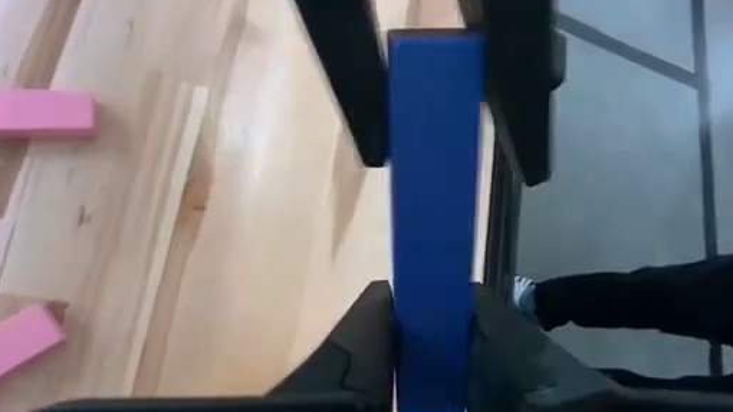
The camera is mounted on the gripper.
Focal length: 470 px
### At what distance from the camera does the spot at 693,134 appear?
66.1in

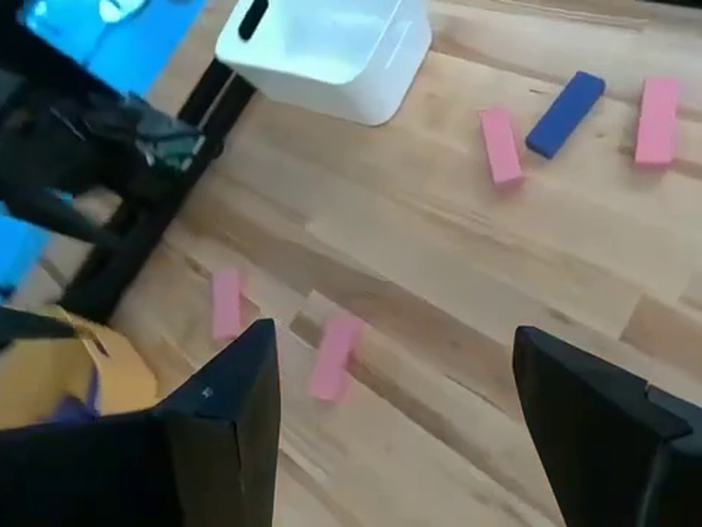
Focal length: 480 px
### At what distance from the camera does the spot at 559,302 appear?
13.8in

